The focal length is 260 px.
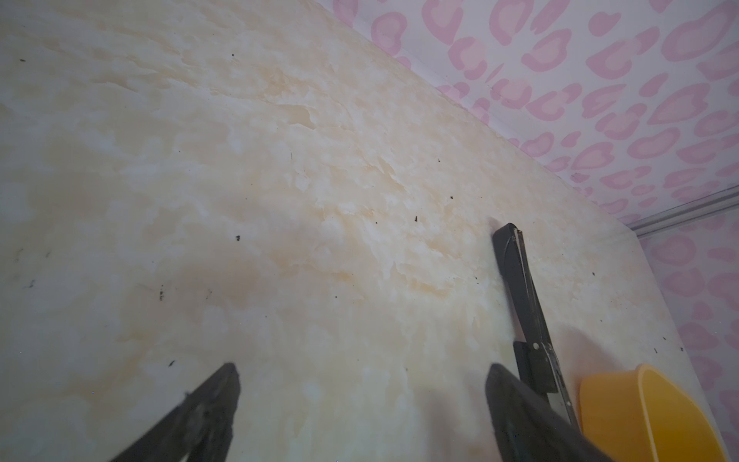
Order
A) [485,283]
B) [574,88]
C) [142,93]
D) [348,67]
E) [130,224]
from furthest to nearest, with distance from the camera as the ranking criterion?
[574,88] > [348,67] > [485,283] > [142,93] > [130,224]

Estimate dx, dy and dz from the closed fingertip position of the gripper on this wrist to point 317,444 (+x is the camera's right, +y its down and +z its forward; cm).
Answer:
(-2.8, 8.4, 8.0)

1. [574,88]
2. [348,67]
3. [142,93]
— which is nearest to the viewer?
[142,93]

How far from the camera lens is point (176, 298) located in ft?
0.56

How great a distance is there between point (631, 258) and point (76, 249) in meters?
0.89

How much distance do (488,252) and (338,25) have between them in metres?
0.38

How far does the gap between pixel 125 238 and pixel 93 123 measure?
3.44 inches

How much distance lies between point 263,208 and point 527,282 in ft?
1.01

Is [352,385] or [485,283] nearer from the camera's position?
[352,385]

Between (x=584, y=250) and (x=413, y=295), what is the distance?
0.43m

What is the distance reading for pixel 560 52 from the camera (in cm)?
41.7

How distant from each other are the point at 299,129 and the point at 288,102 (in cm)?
3.4

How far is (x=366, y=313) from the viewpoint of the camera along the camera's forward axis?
0.23 meters

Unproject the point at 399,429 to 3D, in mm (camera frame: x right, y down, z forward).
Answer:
(31, 147, 203)

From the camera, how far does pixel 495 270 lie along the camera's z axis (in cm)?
33.5

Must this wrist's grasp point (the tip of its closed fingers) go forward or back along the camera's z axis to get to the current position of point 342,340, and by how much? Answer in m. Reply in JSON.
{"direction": "forward", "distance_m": 0.114}

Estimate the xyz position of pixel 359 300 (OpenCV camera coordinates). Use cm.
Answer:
(-0.1, 5.9, 22.9)

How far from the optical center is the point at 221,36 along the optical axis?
0.27 m

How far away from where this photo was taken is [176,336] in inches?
6.37

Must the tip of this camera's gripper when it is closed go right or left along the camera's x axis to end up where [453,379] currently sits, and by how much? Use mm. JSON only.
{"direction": "right", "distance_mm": 88}

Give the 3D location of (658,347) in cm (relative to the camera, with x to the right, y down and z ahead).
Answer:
(54.4, 19.9, 47.0)

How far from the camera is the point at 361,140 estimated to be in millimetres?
312

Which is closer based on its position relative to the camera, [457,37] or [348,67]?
[348,67]

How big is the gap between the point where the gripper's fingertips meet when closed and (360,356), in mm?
125

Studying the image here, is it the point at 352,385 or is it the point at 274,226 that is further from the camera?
the point at 274,226

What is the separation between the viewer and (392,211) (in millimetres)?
290

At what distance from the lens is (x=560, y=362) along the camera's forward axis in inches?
12.82
